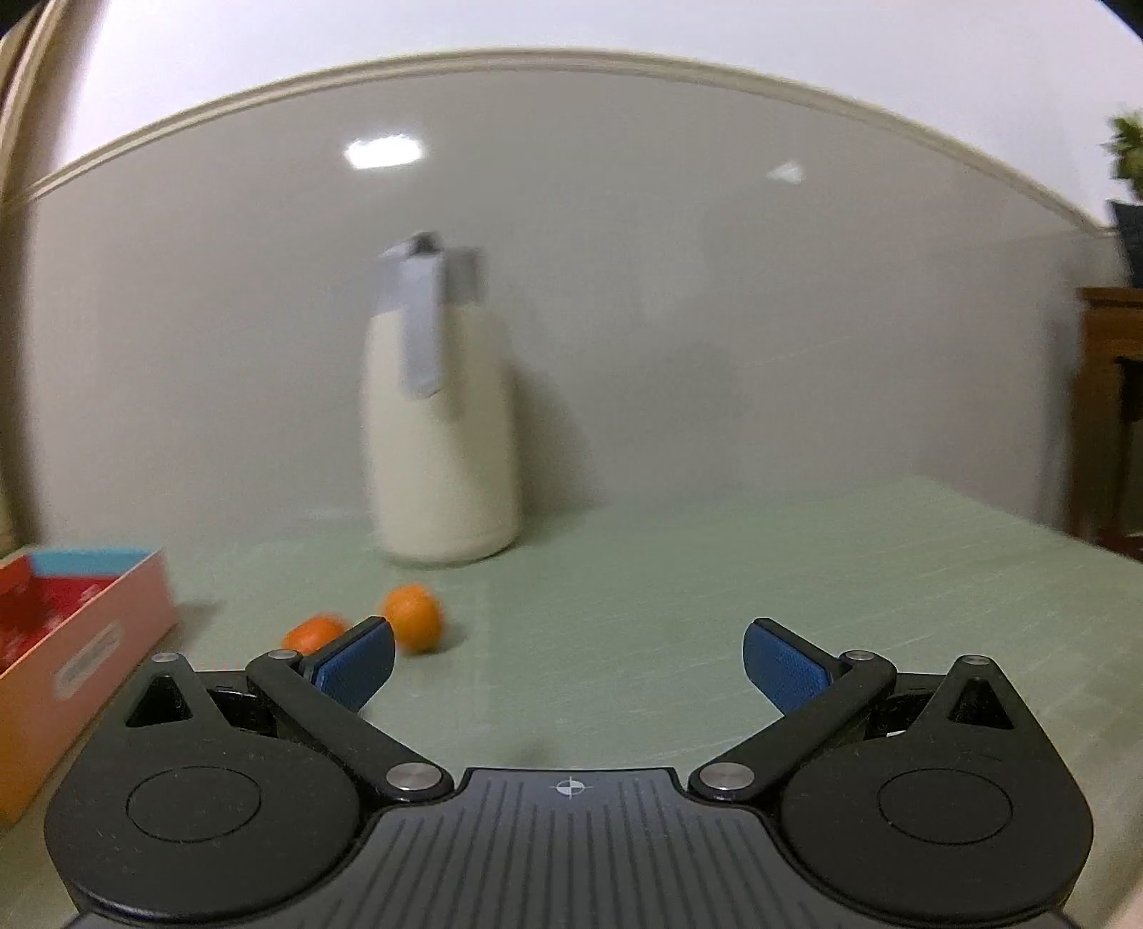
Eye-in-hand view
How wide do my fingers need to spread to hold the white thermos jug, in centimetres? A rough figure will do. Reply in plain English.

About 12cm, judging by the image.

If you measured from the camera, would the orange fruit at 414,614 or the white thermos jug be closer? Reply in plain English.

It's the orange fruit.

